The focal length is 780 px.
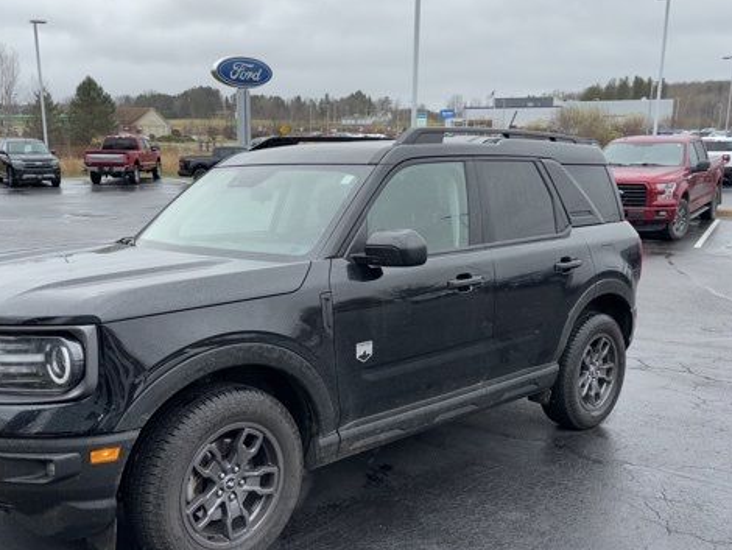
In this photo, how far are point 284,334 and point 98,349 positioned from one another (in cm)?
83

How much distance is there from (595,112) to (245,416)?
6262 centimetres

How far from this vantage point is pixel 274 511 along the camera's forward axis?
3.48 metres

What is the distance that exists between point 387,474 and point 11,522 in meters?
2.03

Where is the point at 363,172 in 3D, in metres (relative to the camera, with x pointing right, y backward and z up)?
(-0.01, -4.00, 0.52)

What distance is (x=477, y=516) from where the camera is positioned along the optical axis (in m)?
3.97

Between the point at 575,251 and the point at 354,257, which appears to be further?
the point at 575,251

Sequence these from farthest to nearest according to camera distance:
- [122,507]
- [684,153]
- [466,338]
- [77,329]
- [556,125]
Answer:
[556,125]
[684,153]
[466,338]
[122,507]
[77,329]

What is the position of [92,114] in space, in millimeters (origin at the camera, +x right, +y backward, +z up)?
(-22149, -62451, 13003)

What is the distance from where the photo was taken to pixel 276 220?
411 centimetres

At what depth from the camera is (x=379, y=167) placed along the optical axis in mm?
4013

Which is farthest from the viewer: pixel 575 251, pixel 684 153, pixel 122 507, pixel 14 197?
pixel 14 197

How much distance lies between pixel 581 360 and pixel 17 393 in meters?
3.57

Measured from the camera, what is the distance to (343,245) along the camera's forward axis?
12.2 feet

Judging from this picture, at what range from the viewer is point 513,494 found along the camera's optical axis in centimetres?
425

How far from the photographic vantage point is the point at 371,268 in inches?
148

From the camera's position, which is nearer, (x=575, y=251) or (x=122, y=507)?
(x=122, y=507)

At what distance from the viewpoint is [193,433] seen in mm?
3105

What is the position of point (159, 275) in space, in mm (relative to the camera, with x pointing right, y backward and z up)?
(-894, -3327, 1)

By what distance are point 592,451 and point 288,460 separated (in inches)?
90.5

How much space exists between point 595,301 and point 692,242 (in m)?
11.1

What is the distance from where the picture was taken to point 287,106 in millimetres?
64252

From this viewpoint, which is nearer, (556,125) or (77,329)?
(77,329)
